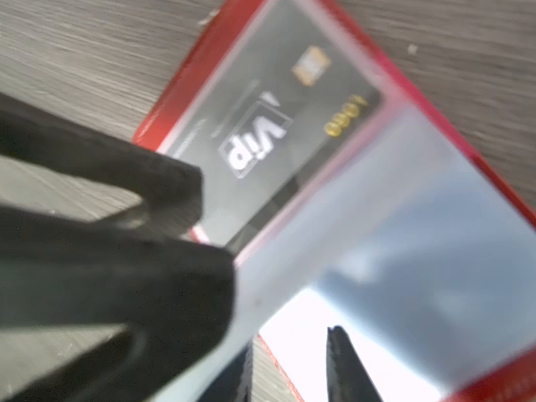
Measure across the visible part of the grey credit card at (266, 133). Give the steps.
Physical size ≈ 5.9 cm
Edges: (210, 80), (311, 176)
Apparent size = √((311 − 210)² + (176 − 80)²) = 139 px
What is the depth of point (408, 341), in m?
0.111
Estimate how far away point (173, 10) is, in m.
0.150
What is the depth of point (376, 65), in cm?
11.0
